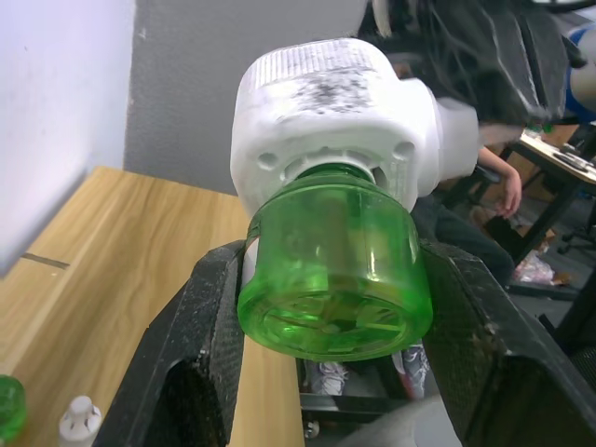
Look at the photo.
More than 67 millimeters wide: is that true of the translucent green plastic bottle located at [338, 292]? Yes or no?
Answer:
No.
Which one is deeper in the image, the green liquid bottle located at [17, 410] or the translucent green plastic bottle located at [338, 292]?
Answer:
The green liquid bottle.
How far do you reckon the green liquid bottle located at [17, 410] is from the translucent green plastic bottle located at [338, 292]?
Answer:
About 29.1 centimeters.
